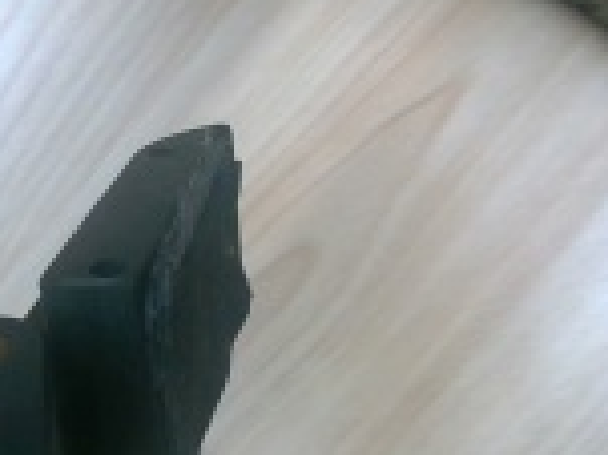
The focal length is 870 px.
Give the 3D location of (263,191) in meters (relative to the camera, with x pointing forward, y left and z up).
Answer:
(0.198, 0.008, 0.008)

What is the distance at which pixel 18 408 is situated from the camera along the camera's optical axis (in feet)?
0.232

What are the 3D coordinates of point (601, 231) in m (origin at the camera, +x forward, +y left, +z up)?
(0.193, -0.068, -0.001)

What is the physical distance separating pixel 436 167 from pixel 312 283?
0.039m

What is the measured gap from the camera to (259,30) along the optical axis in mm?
197

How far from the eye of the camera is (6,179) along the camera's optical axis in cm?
20.2

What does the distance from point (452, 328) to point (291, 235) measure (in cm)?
4.2

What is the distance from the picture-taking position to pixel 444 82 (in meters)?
0.194

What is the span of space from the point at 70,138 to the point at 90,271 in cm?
12.7

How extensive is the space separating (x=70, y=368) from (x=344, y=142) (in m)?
0.124

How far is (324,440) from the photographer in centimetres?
20.0

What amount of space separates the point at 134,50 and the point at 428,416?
0.348ft

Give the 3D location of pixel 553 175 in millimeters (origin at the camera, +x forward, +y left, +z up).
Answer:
(193, -57, 12)

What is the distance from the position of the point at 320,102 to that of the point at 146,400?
0.125 meters

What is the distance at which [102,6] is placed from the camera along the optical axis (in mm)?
199

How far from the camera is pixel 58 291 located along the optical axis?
0.078 meters

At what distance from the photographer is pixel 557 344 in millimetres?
195

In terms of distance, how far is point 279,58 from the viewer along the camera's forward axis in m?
0.197
